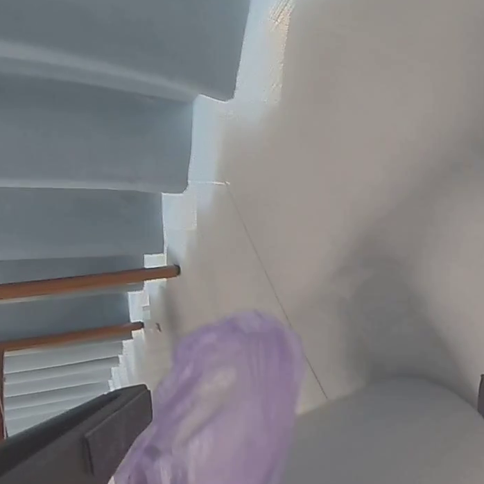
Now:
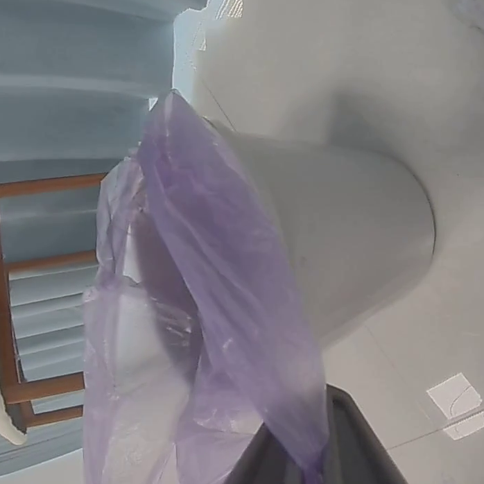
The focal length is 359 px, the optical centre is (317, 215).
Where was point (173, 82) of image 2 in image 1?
[189, 178]
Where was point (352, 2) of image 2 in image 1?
[460, 166]
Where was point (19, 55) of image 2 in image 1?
[6, 149]
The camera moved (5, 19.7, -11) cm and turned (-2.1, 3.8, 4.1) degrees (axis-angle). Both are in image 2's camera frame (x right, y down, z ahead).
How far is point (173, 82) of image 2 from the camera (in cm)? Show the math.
Same point in image 1: (189, 178)
Lens distortion: too large to triangulate
Depth ~ 66.5 cm
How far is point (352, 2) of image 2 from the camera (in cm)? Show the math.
Same point in image 1: (460, 166)
Lens distortion: too large to triangulate
Depth ~ 39.0 cm
